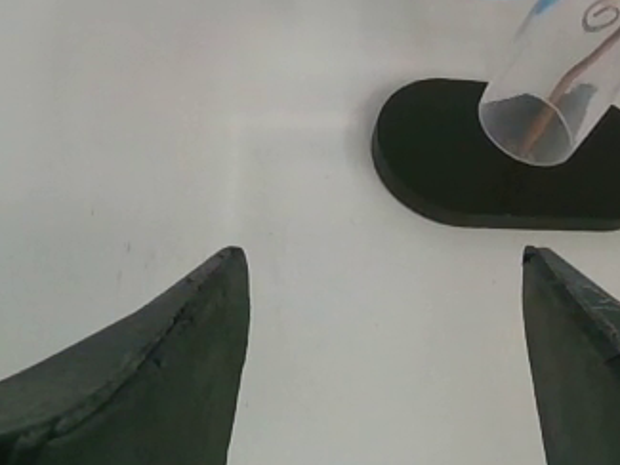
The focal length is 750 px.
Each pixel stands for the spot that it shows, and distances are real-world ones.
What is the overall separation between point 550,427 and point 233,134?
1.333ft

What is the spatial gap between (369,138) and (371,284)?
4.57 inches

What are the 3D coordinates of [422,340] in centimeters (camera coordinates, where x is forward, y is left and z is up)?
(44.7, -6.8, -6.4)

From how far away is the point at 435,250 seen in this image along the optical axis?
482 mm

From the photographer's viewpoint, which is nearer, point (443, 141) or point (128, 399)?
point (128, 399)

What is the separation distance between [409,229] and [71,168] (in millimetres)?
215

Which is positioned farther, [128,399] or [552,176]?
[552,176]

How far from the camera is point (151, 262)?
44.9 centimetres

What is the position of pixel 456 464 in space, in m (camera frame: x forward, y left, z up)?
(0.411, -0.081, -0.127)

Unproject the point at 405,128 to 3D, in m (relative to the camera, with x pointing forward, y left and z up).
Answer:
(0.509, -0.067, 0.072)

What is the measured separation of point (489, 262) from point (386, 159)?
0.096 metres

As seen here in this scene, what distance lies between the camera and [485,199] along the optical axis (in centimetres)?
48.9

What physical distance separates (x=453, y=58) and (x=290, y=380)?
297 mm

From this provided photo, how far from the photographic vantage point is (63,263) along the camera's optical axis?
0.441 m

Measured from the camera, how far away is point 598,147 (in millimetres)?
529

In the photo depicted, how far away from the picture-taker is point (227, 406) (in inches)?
5.25

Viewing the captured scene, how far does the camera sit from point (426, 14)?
60.2cm

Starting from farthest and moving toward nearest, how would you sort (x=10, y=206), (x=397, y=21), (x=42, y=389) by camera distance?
(x=397, y=21) → (x=10, y=206) → (x=42, y=389)

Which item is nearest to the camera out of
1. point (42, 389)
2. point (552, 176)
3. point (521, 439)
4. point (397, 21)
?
point (42, 389)

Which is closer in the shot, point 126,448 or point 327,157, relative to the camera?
point 126,448

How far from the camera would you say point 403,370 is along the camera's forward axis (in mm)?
435

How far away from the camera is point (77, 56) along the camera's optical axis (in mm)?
522

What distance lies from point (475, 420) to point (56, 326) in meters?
0.238
